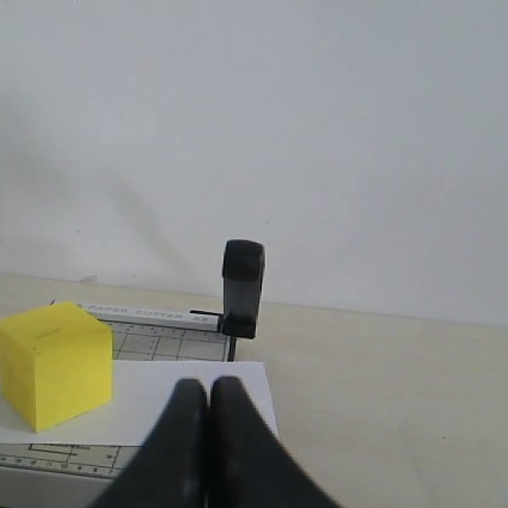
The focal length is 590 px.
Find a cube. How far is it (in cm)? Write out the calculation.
Pixel: (53, 349)
Opposite edges: (40, 308), (71, 419)
Apparent span = √((71 - 40)² + (419 - 308)²) = 115 px
True span ≈ 8.4 cm
Distance = focal length × true span / apparent span = 590 × 8.4 / 115 = 43.1 cm
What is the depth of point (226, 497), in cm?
8.2
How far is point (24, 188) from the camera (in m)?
0.68
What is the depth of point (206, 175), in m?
0.65
